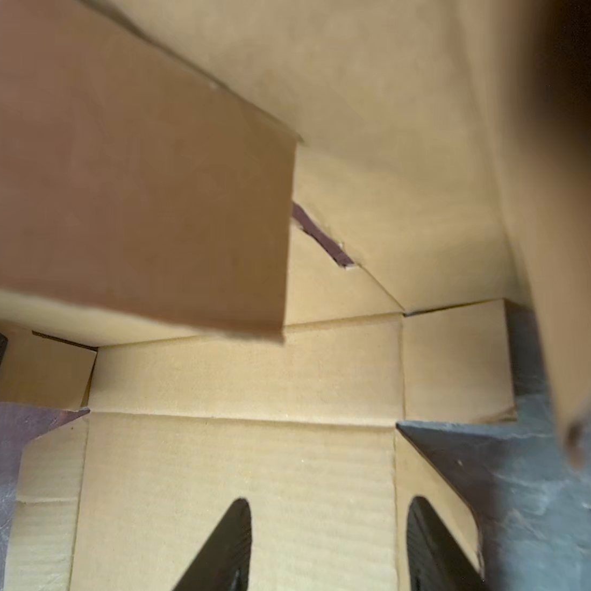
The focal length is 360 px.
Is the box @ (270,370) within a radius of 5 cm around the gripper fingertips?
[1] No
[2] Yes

[1]

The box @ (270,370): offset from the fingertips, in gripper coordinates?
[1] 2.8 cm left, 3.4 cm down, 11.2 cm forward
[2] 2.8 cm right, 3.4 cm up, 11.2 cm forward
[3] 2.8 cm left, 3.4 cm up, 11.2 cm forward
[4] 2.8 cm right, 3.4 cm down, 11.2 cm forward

[1]

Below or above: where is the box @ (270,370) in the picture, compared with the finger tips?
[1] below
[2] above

[2]

